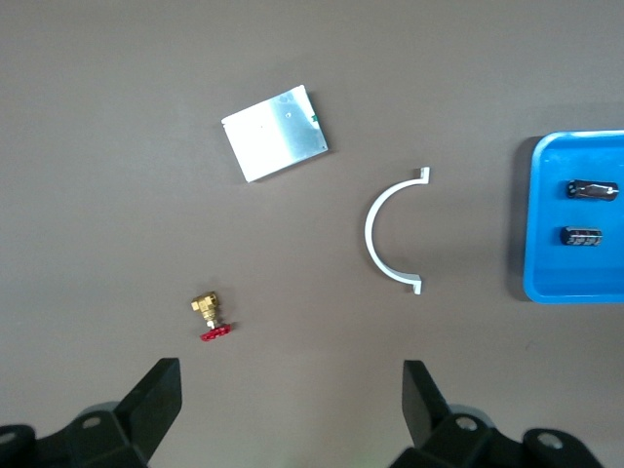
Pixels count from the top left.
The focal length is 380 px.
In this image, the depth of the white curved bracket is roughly 0.60 metres.
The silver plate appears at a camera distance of 0.55 metres.
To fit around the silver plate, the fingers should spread 0.13 metres.
